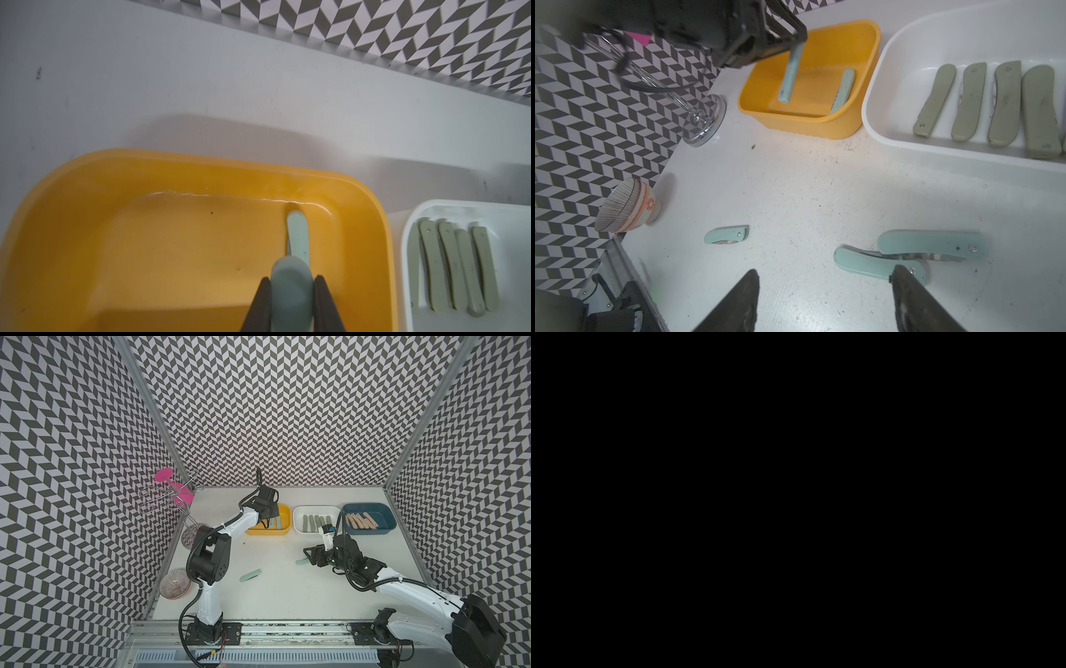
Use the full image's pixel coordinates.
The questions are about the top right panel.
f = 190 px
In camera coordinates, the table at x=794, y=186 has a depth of 29.5 centimeters.
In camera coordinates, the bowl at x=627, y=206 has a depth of 38.4 centimeters.
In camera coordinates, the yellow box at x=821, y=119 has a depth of 24.6 centimeters.
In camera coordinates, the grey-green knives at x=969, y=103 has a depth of 21.7 centimeters.
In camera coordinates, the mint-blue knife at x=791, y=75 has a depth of 23.3 centimeters.
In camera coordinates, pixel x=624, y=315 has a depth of 32.3 centimeters.
